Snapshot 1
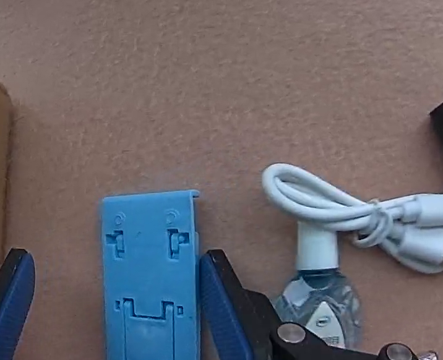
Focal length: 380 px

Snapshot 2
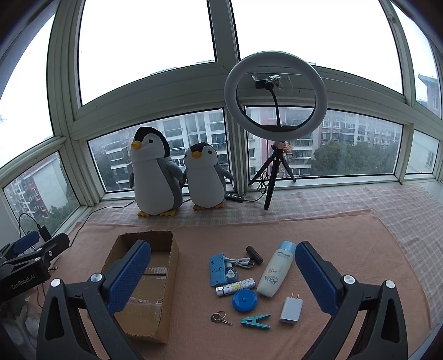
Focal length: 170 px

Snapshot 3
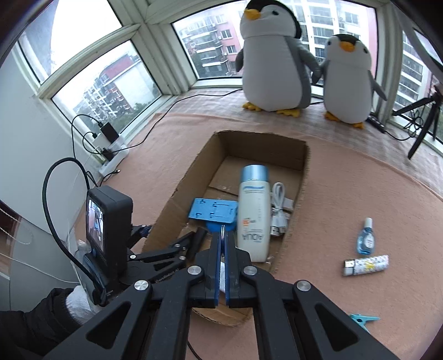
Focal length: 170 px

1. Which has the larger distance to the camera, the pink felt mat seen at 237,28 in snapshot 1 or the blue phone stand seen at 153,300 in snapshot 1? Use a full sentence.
In terms of distance to the camera, between the pink felt mat seen at 237,28 in snapshot 1 and the blue phone stand seen at 153,300 in snapshot 1 the larger belongs to the pink felt mat.
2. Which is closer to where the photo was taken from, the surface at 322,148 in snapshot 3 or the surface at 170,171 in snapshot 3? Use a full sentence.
For the surface at 322,148 in snapshot 3 versus the surface at 170,171 in snapshot 3, closer to the camera is the surface at 322,148 in snapshot 3.
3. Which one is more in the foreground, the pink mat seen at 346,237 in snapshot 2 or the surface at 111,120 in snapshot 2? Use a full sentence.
In the depth comparison of the pink mat seen at 346,237 in snapshot 2 and the surface at 111,120 in snapshot 2, the closer one is the pink mat seen at 346,237 in snapshot 2.
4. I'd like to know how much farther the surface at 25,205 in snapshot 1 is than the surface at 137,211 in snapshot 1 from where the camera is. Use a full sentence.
The surface at 25,205 in snapshot 1 is farther from the camera than the surface at 137,211 in snapshot 1 by 2.9 cm.
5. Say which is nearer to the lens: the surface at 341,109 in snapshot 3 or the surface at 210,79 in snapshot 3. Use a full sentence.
Out of the surface at 341,109 in snapshot 3 and the surface at 210,79 in snapshot 3, closest to the camera is the surface at 341,109 in snapshot 3.
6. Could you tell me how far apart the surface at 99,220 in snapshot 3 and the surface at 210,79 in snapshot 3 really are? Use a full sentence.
The vector from the surface at 99,220 in snapshot 3 to the surface at 210,79 in snapshot 3 has a length of 62.9 cm.
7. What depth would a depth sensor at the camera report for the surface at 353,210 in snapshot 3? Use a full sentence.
Relative to the camera, the surface at 353,210 in snapshot 3 sits at a depth of 21.1 cm.
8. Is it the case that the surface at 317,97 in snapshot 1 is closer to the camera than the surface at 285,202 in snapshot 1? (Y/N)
N
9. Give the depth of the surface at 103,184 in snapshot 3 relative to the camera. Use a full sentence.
The surface at 103,184 in snapshot 3 appears at a camera distance of 44.6 cm.
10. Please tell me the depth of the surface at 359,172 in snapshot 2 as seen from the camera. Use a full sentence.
Looking through the camera, the surface at 359,172 in snapshot 2 is about 60.5 cm away.
